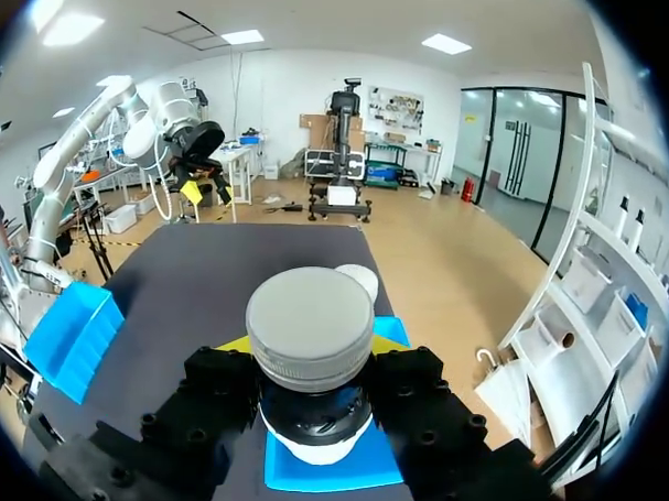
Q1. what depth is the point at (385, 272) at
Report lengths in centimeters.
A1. 182.2 centimeters.

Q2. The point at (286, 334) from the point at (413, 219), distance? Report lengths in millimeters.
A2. 2885 millimeters.

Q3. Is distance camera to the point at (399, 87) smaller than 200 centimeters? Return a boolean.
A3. False

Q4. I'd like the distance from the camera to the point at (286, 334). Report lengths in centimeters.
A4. 6.5 centimeters.

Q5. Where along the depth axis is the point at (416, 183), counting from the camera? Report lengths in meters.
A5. 3.995 meters.

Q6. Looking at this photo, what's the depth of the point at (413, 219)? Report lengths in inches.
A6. 108.0 inches.

